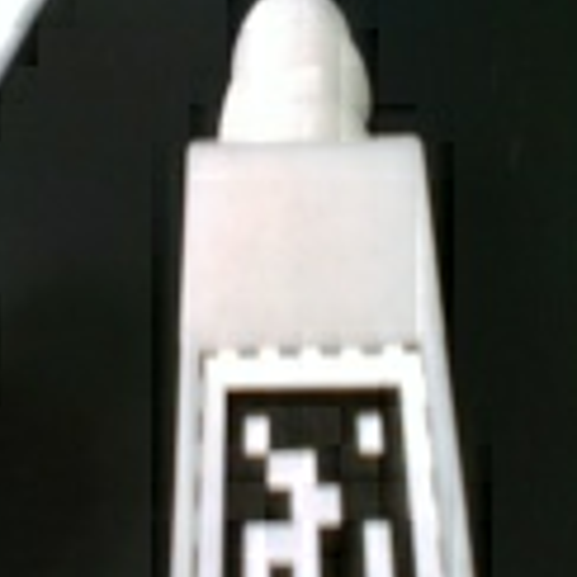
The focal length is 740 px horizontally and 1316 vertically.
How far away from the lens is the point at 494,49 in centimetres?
16.1

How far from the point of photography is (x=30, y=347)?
0.436 ft

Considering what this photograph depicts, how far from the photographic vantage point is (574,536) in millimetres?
121

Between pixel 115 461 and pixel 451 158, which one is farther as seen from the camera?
pixel 451 158

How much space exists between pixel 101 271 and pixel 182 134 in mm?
24

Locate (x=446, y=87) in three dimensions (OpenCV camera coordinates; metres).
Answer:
(0.033, -0.023, 0.157)

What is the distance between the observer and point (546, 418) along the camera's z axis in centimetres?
12.8

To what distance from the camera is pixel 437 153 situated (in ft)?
0.492

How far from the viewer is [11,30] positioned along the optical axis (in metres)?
0.162

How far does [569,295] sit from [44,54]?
0.109m

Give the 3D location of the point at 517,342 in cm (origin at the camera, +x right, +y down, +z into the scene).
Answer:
(4.1, 0.5, 13.4)

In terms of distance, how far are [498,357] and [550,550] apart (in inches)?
0.86

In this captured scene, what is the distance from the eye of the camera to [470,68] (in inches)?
6.24

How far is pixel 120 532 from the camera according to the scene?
0.120 meters

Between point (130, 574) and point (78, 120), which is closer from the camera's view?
point (130, 574)

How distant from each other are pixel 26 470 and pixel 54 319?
1.8 centimetres
